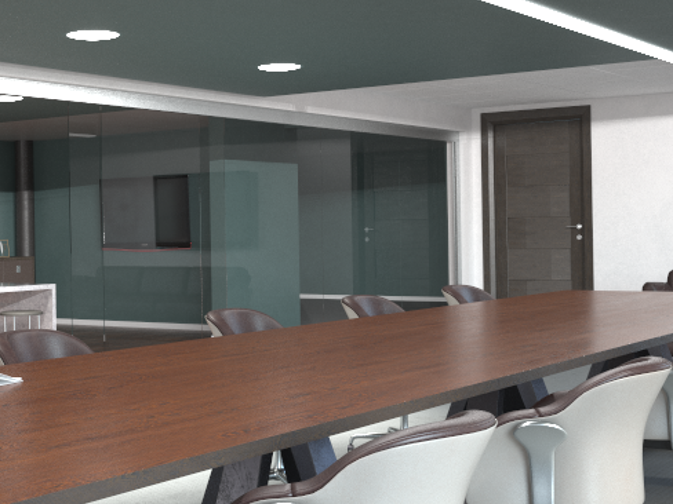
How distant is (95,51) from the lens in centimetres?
621

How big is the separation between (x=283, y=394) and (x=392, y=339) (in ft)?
4.73

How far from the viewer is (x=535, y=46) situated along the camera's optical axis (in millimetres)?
6538

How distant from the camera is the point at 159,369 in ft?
11.2

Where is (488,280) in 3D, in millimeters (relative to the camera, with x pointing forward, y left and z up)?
(11593, -1400, -260)

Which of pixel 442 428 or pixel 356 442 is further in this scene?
pixel 356 442

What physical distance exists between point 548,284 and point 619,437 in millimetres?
8420

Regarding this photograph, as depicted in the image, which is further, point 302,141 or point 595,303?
point 302,141

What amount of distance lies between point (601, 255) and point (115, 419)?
29.5 ft

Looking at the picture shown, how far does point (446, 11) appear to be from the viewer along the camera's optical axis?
17.7 feet

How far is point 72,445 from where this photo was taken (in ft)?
7.25

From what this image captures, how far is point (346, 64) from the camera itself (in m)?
7.00

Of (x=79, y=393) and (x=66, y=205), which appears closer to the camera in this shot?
(x=79, y=393)

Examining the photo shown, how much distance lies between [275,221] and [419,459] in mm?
6939

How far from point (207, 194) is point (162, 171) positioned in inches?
20.0

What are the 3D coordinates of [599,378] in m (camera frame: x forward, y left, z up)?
(2.98, -0.61, -0.30)

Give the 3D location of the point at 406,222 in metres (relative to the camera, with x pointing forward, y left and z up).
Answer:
(10.71, -0.59, 0.26)

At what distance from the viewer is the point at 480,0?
516 centimetres

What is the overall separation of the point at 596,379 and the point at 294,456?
91 cm

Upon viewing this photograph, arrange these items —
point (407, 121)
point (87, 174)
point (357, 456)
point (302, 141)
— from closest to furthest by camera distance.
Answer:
point (357, 456) < point (87, 174) < point (302, 141) < point (407, 121)

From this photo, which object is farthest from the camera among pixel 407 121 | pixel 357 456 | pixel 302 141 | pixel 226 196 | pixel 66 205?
pixel 66 205

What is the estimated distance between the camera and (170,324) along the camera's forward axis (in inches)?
312

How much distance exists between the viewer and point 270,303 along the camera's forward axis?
8.92 m
